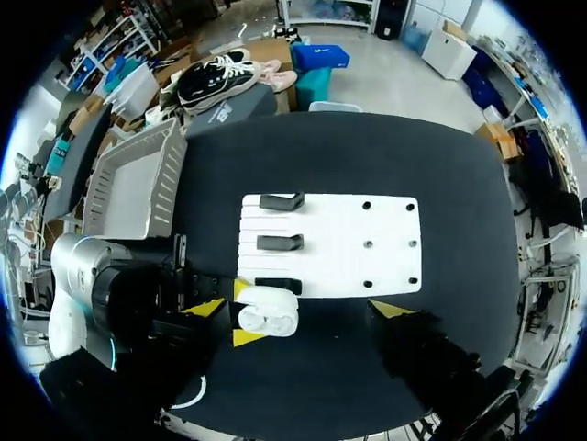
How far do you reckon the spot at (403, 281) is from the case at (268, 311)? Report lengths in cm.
23.0
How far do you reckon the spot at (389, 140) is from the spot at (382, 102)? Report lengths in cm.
133.5
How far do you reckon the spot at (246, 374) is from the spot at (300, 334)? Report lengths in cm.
13.2
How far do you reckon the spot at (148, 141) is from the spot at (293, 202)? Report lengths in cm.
38.8
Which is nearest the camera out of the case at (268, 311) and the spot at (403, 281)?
case at (268, 311)
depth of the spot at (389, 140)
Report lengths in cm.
32.0
